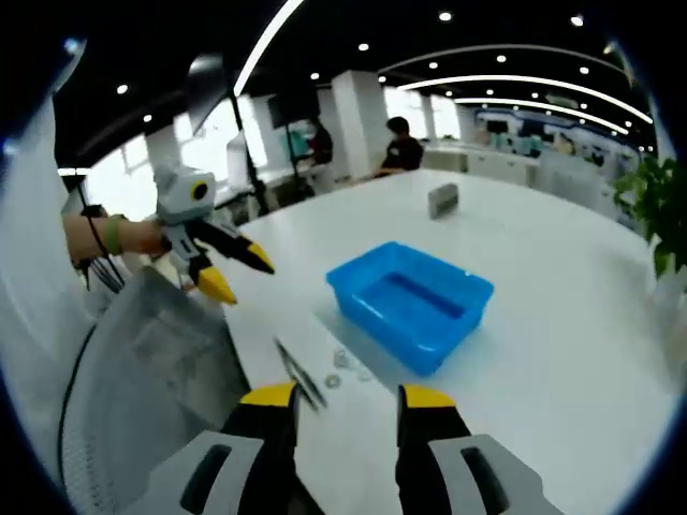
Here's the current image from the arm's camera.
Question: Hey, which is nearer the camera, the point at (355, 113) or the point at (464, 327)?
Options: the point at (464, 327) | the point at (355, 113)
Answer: the point at (464, 327)

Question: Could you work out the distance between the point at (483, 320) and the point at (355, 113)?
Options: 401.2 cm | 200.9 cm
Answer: 401.2 cm

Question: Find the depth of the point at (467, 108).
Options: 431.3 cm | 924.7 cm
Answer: 431.3 cm

